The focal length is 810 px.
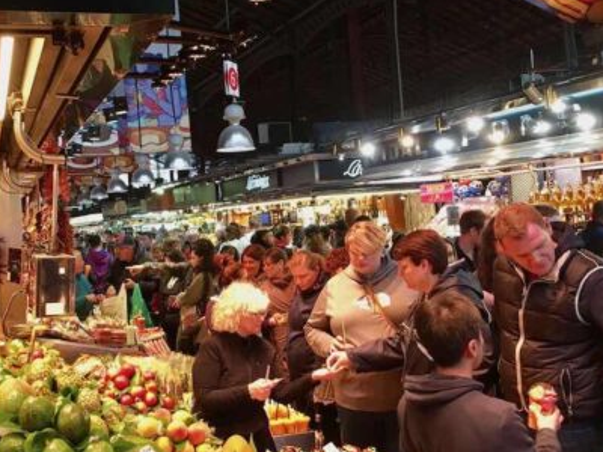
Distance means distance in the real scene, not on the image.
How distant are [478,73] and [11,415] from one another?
2076 centimetres

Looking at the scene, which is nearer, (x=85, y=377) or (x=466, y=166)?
(x=85, y=377)

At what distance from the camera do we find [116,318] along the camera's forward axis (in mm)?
7128

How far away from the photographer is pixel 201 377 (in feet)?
13.1

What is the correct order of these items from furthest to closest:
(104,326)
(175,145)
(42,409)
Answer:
(175,145) → (104,326) → (42,409)

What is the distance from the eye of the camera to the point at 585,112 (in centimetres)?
1014

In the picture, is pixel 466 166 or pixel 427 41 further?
pixel 427 41

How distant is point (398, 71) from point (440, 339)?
36.5 ft

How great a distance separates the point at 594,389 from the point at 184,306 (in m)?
5.41

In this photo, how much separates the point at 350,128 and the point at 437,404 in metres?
14.6

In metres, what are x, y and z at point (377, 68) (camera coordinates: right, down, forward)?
(2.23, -4.62, 23.57)

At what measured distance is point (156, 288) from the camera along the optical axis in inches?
421

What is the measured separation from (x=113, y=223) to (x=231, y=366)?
3070cm

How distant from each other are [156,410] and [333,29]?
1679 cm

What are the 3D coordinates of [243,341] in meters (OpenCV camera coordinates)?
(-0.29, 0.57, 4.06)

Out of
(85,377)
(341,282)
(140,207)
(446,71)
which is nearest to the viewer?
(85,377)

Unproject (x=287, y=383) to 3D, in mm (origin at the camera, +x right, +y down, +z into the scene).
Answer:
(-90, 968, 5065)

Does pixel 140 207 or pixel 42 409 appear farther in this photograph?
pixel 140 207

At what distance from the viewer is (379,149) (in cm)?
1432

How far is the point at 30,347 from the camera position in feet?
13.8

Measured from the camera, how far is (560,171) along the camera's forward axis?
10.2 m

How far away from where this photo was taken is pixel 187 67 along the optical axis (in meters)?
10.0

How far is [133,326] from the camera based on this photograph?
6.01 m
